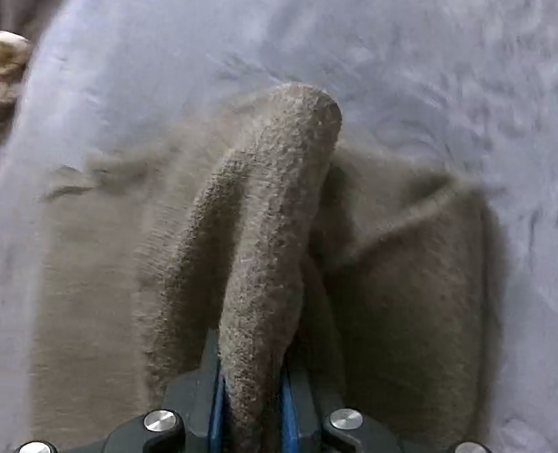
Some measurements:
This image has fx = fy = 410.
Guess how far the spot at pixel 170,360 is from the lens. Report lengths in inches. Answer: ~4.5 in
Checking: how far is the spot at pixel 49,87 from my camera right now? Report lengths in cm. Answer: ~41.1 cm
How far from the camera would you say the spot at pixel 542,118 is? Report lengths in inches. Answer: ~4.5 in
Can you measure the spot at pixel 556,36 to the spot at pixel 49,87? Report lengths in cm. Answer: ~48.9 cm
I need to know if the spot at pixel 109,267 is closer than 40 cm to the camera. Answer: Yes
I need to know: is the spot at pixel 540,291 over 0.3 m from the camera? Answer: No
